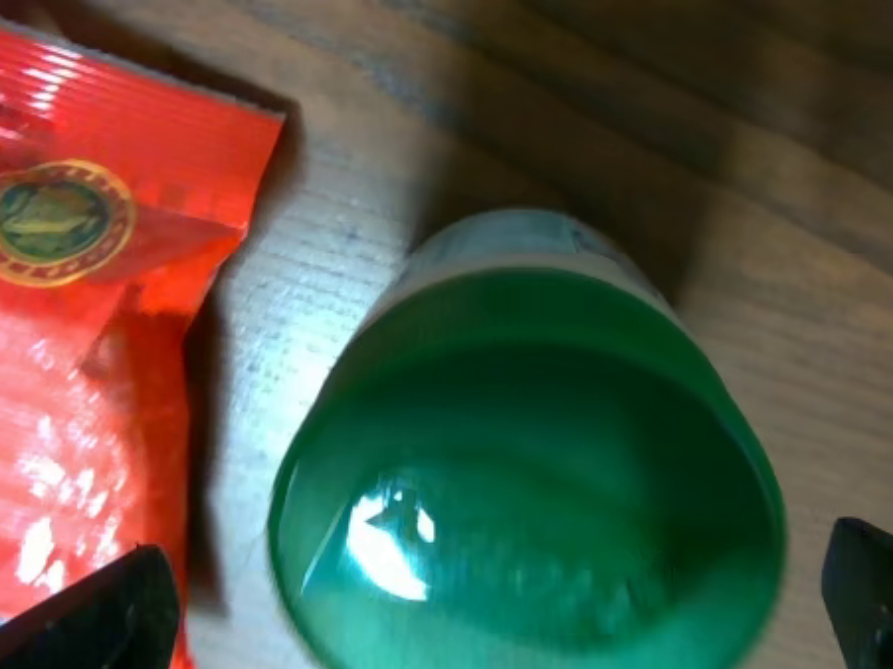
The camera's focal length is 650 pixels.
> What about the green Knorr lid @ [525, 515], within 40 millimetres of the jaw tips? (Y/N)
Y
